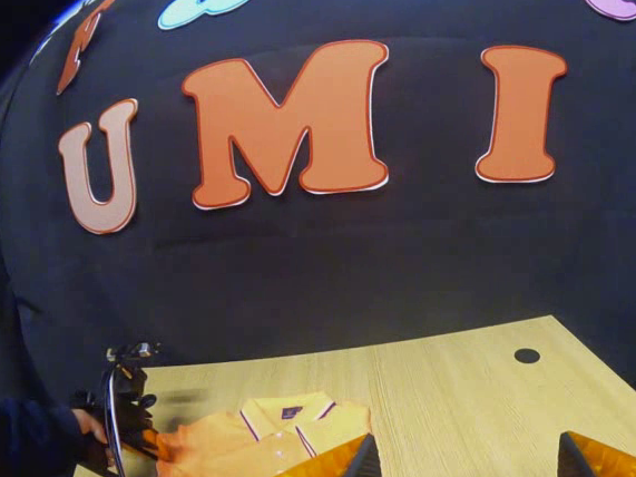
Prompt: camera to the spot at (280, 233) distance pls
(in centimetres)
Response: It's 69.1 cm away.

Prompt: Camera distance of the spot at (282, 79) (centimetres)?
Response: The camera is 58.7 cm from the spot at (282, 79).

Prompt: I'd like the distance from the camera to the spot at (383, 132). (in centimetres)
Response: Maybe 60.0 cm.

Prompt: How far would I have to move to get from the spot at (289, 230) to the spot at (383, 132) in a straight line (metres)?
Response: My estimate is 0.264 m.

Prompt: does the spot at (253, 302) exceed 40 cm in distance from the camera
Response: Yes.

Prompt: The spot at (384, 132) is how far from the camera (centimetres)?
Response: Close to 60.0 cm.

